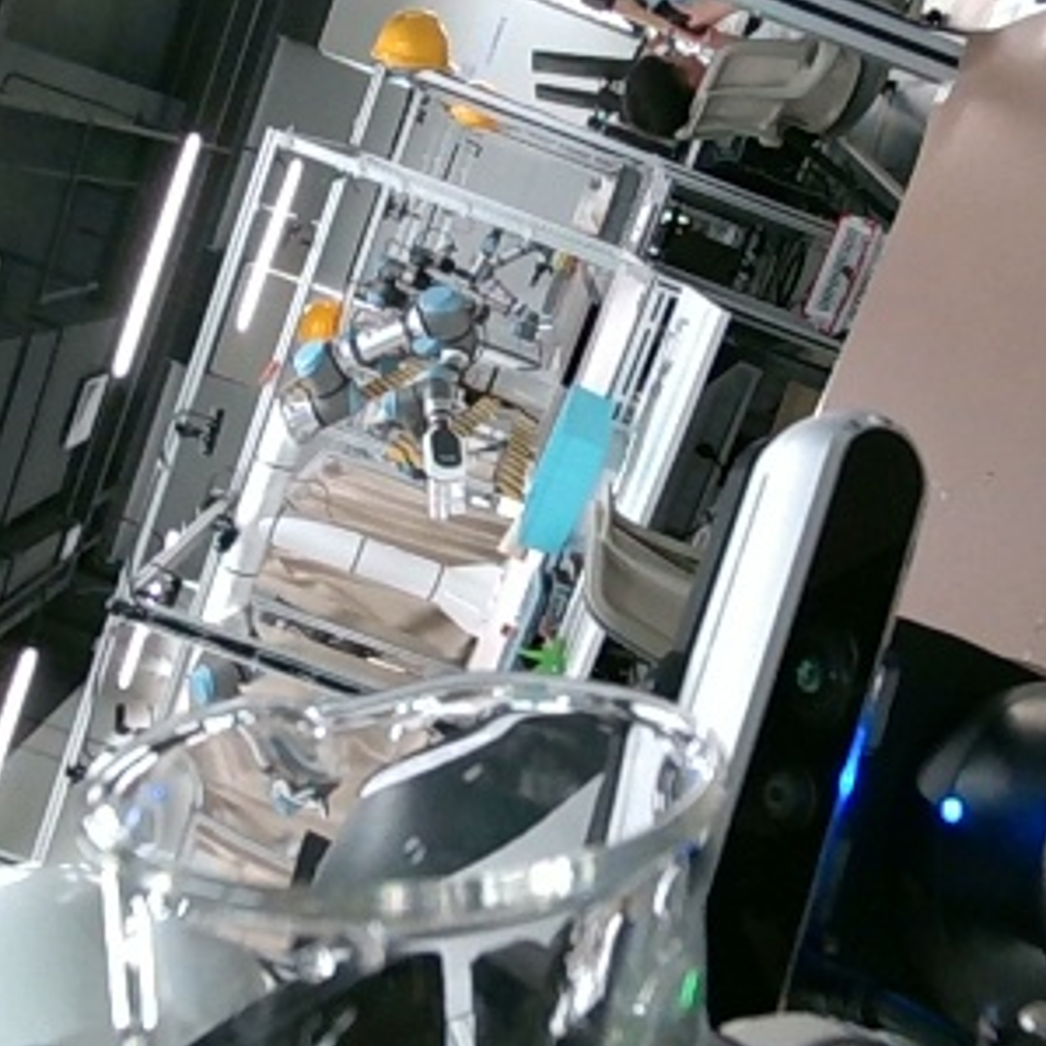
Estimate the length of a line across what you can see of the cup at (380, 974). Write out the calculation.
Real size ≈ 4.5 cm
Endpoints: (113, 974), (701, 974)
Apparent size = 701 - 113 = 588 px
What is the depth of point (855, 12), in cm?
132.7
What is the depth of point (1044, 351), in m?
0.892
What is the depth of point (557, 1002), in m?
0.097
